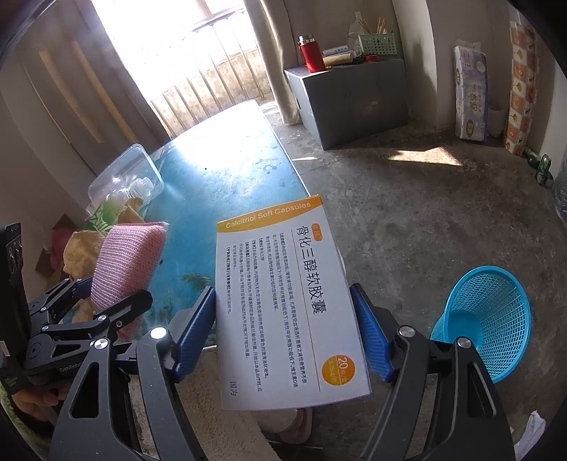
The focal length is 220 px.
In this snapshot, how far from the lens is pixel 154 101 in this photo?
1.668 m

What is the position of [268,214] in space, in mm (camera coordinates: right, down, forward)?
(-8, -13, 138)

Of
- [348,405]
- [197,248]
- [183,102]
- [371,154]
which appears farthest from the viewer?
[183,102]

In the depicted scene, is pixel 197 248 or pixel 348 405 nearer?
pixel 197 248

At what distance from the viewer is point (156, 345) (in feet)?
0.214

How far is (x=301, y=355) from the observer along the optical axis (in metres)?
0.086

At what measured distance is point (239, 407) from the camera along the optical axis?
76 mm

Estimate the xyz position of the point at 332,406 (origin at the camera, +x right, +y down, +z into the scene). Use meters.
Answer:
(0.138, 0.459, 0.437)

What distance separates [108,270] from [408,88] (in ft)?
4.895

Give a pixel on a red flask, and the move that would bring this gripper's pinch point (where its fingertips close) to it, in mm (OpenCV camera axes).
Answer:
(312, 53), offset (132, -810, 562)

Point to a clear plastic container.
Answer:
(124,177)

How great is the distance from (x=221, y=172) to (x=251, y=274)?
0.242 metres

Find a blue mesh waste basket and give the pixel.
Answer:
(496, 319)

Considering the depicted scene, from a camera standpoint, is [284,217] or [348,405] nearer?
[284,217]

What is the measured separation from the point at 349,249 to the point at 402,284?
8.49 inches

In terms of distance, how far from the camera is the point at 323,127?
3.135 feet

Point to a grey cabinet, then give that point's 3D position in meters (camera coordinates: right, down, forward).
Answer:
(354, 103), at (0.353, -0.628, 0.869)

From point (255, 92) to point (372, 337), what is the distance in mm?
2374

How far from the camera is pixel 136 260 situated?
0.500 feet

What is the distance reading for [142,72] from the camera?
53.59 inches

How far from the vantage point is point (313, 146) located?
3.646 feet
